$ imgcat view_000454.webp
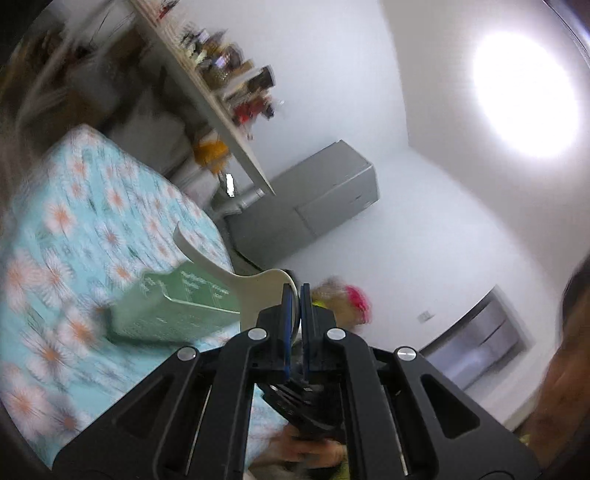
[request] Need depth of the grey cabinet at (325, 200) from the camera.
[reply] 7.2 ft
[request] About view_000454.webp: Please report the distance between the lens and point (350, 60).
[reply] 5.9 ft
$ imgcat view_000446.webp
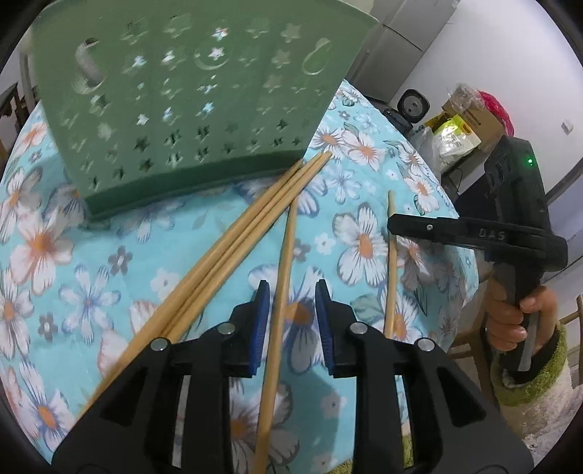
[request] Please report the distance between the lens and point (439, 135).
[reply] 4.0 ft
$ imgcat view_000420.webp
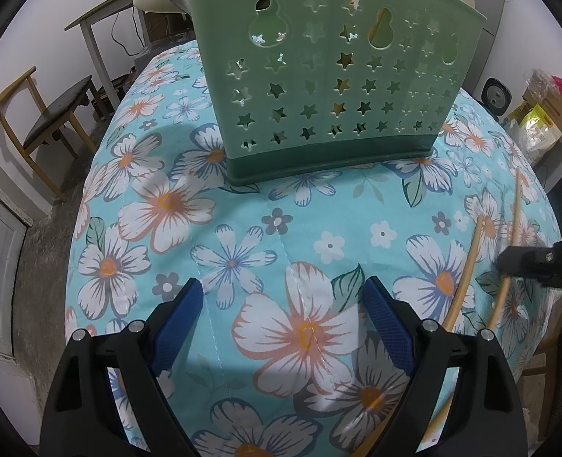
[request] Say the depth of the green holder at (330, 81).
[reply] 0.3 ft
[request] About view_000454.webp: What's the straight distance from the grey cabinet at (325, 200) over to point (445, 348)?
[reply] 6.8 ft
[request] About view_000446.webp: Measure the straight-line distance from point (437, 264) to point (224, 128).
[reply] 0.7 ft
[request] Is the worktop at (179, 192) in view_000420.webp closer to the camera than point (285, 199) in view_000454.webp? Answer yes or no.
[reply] Yes
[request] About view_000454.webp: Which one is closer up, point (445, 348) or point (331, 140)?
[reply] Point (445, 348)
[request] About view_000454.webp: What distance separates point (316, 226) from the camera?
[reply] 8.0 ft
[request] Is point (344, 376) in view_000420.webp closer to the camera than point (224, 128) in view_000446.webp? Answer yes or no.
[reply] Yes
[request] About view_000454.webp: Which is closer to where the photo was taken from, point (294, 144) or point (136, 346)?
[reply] Point (136, 346)
